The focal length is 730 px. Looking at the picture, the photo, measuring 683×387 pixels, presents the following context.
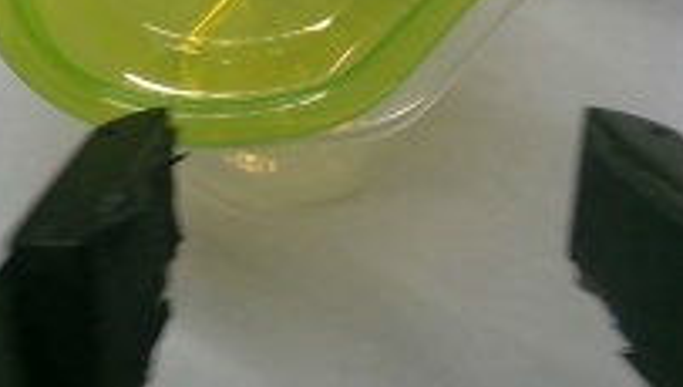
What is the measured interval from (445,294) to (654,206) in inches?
3.33

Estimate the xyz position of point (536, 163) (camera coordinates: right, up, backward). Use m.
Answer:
(0.045, 0.007, -0.170)

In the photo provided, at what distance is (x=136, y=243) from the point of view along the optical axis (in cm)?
7.6

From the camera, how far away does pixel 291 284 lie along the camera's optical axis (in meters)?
0.17

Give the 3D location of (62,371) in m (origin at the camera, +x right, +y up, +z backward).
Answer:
(-0.027, -0.017, -0.071)

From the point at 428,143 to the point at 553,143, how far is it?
2.9 centimetres

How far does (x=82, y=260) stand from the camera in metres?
0.07

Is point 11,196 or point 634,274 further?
point 11,196

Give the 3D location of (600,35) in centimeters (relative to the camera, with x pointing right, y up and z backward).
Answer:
(6.4, 4.0, -18.2)

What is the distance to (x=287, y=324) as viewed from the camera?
163 mm

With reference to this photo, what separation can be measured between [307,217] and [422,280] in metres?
0.03

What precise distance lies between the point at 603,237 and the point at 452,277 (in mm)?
74

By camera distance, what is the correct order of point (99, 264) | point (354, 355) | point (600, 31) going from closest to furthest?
point (99, 264), point (354, 355), point (600, 31)

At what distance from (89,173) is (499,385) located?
102 mm

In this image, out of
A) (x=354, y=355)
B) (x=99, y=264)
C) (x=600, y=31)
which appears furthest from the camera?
(x=600, y=31)

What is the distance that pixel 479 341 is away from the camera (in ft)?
0.51

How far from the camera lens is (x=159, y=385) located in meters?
0.16

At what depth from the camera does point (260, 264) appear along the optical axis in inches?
6.66

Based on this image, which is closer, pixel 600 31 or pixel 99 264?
pixel 99 264

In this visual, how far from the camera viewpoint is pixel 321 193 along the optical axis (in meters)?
0.17

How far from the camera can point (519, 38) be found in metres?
0.18

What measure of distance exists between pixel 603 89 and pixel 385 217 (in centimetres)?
6.1

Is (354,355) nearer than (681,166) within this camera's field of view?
No
